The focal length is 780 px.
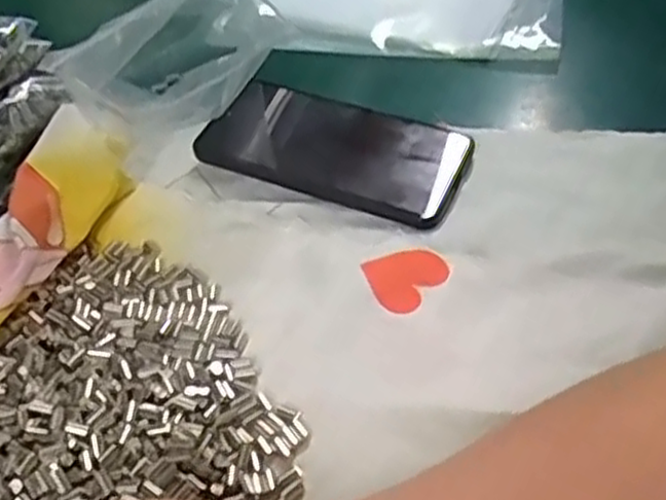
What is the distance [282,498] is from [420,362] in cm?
9.4

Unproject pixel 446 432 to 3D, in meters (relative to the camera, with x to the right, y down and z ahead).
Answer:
(0.051, 0.083, 0.353)

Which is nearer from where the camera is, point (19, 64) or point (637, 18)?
point (19, 64)

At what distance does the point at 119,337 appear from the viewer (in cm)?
39.7

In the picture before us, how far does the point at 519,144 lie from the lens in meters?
0.480

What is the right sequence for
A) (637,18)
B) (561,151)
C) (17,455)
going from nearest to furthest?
(17,455)
(561,151)
(637,18)

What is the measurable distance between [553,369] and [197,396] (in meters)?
0.170

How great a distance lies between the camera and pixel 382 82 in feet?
1.803

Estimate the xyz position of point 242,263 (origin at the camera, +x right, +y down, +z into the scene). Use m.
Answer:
(-0.051, 0.008, 0.433)

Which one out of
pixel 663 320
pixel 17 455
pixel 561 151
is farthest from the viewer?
pixel 561 151

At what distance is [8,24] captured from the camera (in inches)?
18.17

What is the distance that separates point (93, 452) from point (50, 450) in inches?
0.70

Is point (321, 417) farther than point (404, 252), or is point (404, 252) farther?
point (404, 252)

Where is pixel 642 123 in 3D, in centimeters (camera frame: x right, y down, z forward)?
(33.0, -13.4, 83.0)

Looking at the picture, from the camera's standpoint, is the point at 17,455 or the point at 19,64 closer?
the point at 17,455

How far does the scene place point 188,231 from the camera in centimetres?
45.6

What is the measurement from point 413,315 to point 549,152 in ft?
0.479

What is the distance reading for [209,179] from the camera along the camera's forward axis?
0.486 meters

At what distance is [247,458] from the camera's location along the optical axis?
351mm

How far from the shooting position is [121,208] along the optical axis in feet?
1.561

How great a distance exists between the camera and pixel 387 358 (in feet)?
1.265

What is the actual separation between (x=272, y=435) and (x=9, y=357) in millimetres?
134

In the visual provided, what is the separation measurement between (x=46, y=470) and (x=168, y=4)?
23.3 cm
